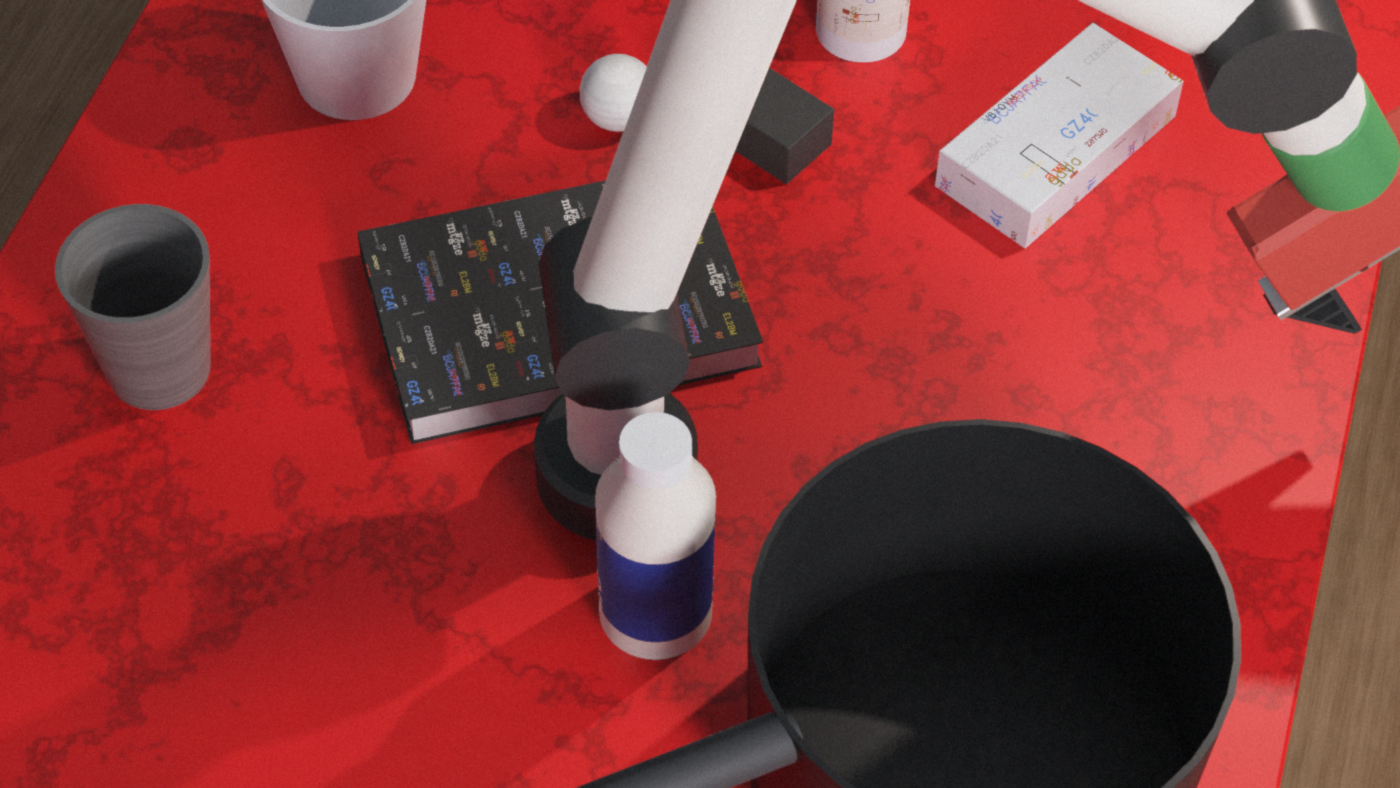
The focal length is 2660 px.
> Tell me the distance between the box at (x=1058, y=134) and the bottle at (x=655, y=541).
Just about 1.2 feet.
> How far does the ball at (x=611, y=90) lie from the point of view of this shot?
Depth: 4.4 feet.
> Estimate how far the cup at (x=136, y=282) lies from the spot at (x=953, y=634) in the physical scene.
My estimate is 1.4 feet.
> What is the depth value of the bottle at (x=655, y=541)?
The depth is 3.7 feet.
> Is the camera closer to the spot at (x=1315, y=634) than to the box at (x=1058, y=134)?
no
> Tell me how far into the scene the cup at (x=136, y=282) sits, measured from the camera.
The depth is 4.2 feet.
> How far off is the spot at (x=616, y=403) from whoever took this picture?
Roughly 3.8 feet.
